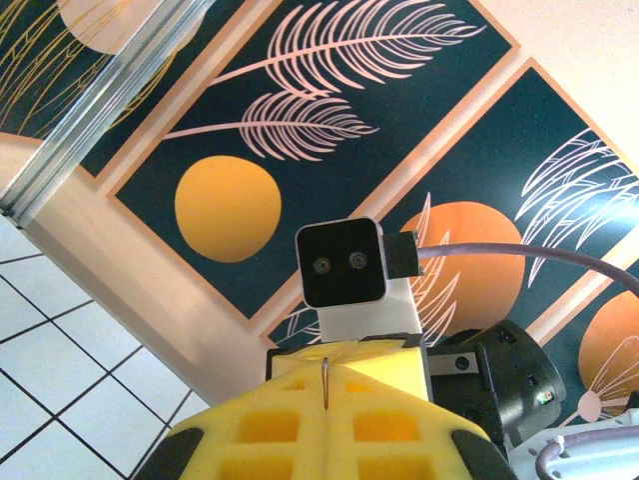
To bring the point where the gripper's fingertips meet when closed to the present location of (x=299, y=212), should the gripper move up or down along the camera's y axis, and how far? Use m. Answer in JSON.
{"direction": "up", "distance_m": 0.083}

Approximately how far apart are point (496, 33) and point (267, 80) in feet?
1.20

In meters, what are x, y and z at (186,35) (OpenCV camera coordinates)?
(-0.208, -0.327, 0.620)

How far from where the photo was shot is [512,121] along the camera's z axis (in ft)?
2.04

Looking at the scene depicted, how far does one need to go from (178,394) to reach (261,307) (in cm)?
18.5

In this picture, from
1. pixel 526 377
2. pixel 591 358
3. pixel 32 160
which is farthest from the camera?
pixel 591 358

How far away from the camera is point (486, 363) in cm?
17.3

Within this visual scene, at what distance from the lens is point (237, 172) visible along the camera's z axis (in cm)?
64.8

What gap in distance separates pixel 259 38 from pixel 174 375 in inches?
21.18

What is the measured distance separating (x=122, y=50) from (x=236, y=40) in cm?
17.2

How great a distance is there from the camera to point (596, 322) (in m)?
0.66

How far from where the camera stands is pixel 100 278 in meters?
0.68

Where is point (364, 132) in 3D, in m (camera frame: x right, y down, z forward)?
(0.076, -0.176, 0.633)

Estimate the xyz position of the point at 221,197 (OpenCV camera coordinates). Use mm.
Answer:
(-160, -74, 654)

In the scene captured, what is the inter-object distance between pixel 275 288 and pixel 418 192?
287mm

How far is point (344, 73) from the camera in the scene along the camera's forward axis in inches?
24.48

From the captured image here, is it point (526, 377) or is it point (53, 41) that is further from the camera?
point (53, 41)

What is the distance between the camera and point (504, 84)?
0.61m

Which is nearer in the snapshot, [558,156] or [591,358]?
[558,156]

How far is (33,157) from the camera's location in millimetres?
619

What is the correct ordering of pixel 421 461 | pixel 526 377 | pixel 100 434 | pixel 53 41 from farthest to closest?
1. pixel 53 41
2. pixel 100 434
3. pixel 526 377
4. pixel 421 461

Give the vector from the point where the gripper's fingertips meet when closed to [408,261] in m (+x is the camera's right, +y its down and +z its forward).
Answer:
(0.044, -0.025, 0.101)

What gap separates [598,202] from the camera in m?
0.64

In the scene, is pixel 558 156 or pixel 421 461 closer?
pixel 421 461

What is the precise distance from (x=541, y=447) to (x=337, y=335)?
0.21 meters

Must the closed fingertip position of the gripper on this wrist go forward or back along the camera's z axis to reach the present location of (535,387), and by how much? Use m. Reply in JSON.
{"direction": "forward", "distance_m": 0.125}

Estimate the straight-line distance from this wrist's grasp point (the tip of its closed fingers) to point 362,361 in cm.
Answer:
1.8
